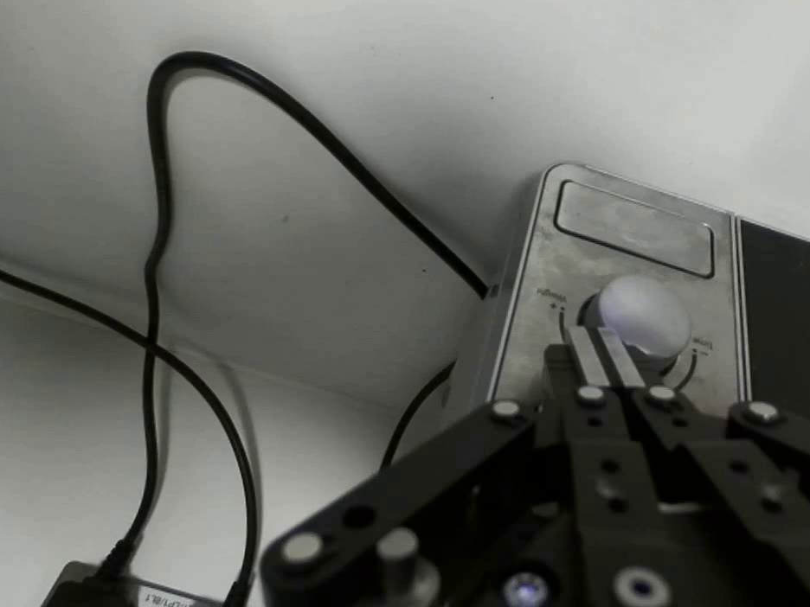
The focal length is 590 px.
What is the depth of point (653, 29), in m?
0.201
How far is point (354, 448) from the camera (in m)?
0.460
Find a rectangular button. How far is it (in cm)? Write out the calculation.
Location: (634, 227)
Edges: (557, 202), (712, 253)
Size in the image = sqrt((712 - 557)^2 + (253 - 202)^2) = 163 px
True size ≈ 6.0 cm
Depth = focal length * true size / size in the image = 590 * 6.0 / 163 = 21.7 cm
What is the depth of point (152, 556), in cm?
39.4
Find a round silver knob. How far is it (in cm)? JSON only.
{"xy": [646, 317], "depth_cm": 17.9}
